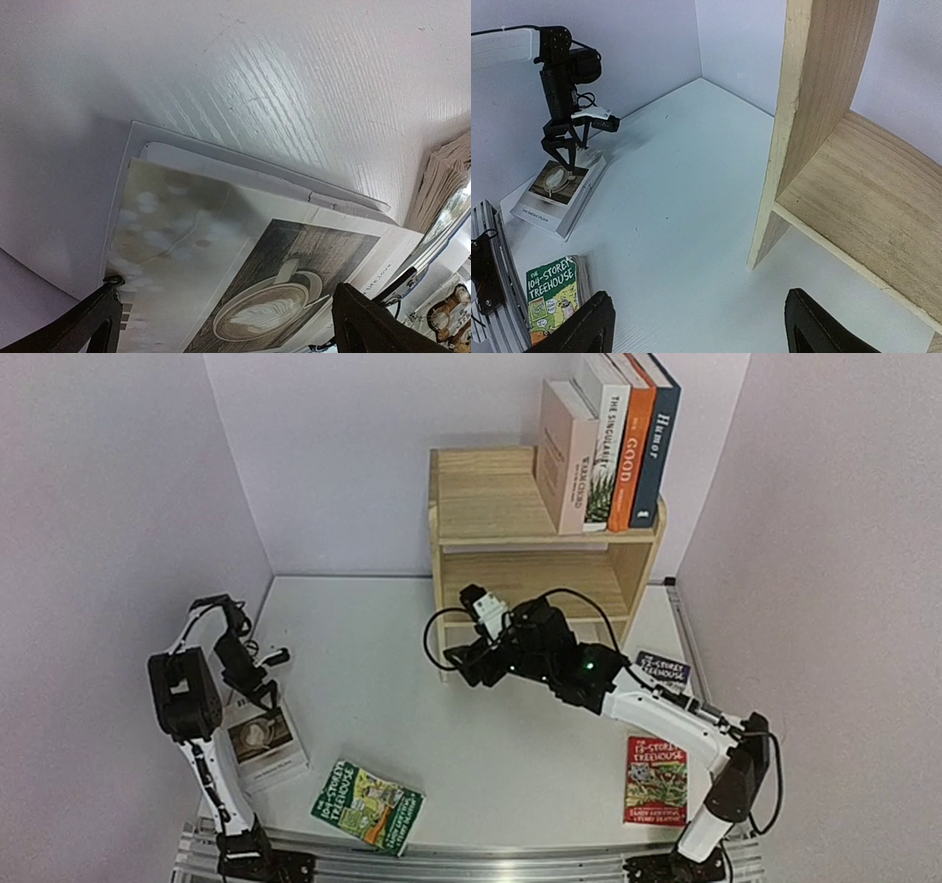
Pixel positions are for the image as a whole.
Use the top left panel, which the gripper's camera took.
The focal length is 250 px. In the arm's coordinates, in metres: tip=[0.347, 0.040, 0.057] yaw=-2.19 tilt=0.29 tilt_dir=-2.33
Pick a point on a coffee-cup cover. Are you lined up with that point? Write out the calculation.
Coffee-cup cover: at (257, 280)
Where the gripper would land: (216, 269)
Offset right in the image ≈ 0.021 m
Offset up in the image ≈ -0.016 m
Image right, in the arm's axes = (cos(yaw), sin(yaw)) = (cos(-2.19), sin(-2.19)) = (-0.580, -0.814)
Image up, in the arm's axes = (-sin(yaw), cos(yaw)) = (0.814, -0.580)
Move = offset right × image right + offset up × image up = 0.021 × (-0.580, -0.814) + (-0.016) × (0.814, -0.580) = (-0.025, -0.008) m
Goal = tip + move = (0.347, 0.040) + (-0.025, -0.008) = (0.322, 0.032) m
Length of the move = √((-0.025)² + (-0.008)²) = 0.026 m
Lined up (within 0.02 m)? 0.026 ≥ 0.02, so no
